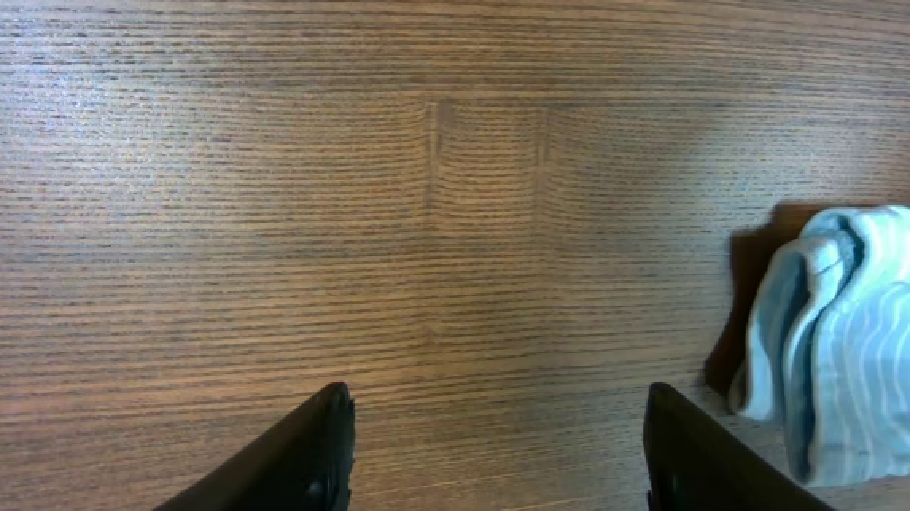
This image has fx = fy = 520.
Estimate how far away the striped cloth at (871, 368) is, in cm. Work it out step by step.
Real size ≈ 10.8 cm
Opposite edges: (871, 210), (871, 478)
Size in pixels = 478 - 210 = 268 px
Distance = focal length * real size / size in pixels = 520 * 10.8 / 268 = 21.0 cm
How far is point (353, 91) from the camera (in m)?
0.157
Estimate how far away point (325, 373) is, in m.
0.169
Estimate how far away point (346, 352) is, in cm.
16.9
